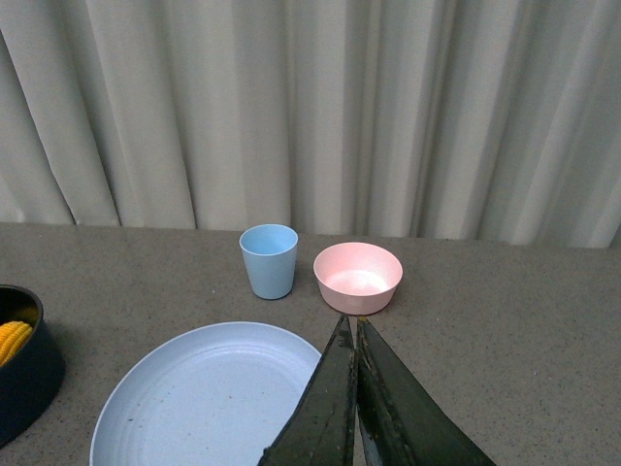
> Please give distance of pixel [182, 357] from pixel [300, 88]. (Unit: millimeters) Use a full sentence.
Measured point to point, pixel [182, 357] and pixel [300, 88] are 413 mm apart.
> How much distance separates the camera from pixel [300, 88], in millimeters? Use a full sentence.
The range from the camera to pixel [300, 88] is 586 mm.
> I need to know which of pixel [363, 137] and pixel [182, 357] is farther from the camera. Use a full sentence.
Of the pair pixel [363, 137] and pixel [182, 357], the one farther out is pixel [363, 137].
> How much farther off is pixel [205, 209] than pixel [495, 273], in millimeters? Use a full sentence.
Pixel [205, 209] is more remote from the camera than pixel [495, 273] by 104 mm.
